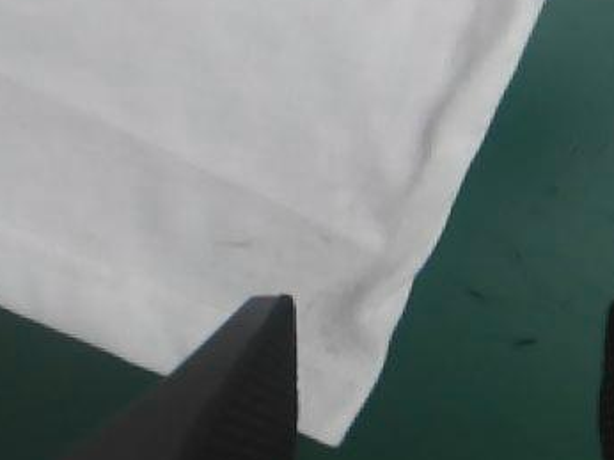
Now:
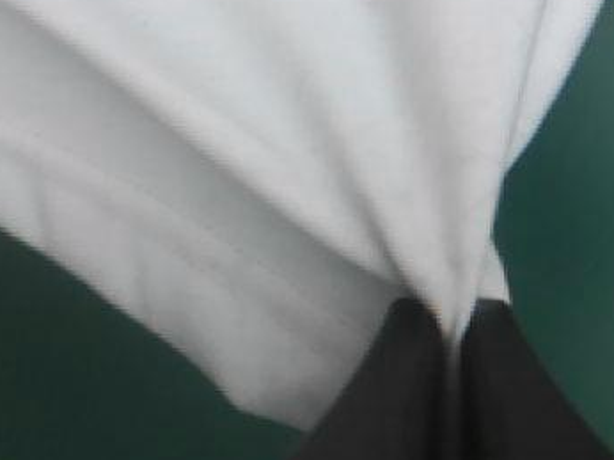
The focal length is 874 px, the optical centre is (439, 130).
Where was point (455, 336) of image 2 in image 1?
on the gripper
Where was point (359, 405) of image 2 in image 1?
on the gripper
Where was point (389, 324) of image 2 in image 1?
on the gripper
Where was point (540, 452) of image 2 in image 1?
on the gripper
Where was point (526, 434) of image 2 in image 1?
on the gripper
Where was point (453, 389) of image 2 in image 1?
on the gripper
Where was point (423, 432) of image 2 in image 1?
on the gripper
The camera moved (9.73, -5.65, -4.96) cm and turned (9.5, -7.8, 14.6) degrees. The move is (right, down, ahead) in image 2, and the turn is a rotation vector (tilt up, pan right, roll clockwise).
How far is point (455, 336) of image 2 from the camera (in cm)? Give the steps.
Match in image 1: it moves with the camera, so can't triangulate
Estimated depth: about 10.7 cm
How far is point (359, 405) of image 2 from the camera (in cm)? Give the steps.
Match in image 1: it moves with the camera, so can't triangulate
Estimated depth: about 9.0 cm
